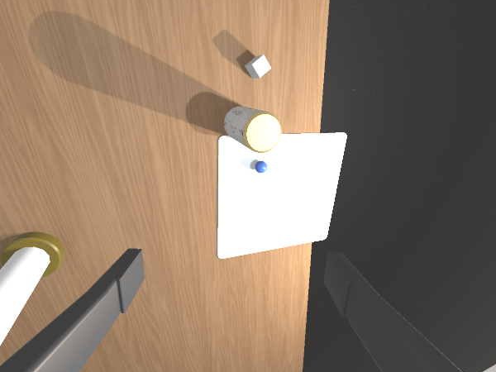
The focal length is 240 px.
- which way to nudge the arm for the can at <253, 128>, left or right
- right
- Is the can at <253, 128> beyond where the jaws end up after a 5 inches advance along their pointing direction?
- yes
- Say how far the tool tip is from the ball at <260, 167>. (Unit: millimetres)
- 408 millimetres
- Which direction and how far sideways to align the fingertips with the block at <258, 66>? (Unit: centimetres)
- right 3.8 centimetres
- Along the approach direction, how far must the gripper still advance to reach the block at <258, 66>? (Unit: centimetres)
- 36.6 centimetres
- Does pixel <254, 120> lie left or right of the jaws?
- right
